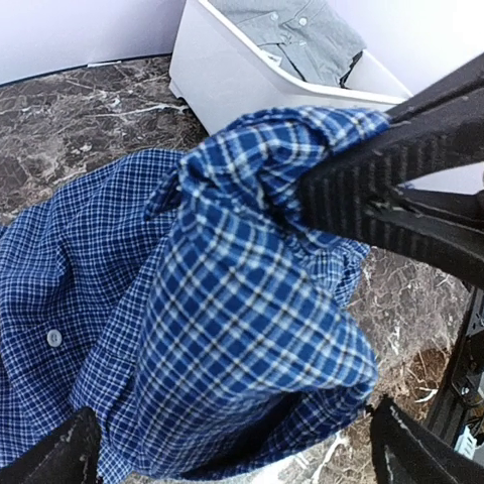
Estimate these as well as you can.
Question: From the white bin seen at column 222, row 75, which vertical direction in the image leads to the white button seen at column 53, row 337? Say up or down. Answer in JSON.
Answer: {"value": "down"}

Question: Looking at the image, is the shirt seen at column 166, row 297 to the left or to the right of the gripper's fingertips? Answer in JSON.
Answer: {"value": "left"}

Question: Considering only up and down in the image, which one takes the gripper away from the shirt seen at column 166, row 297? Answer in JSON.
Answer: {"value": "down"}

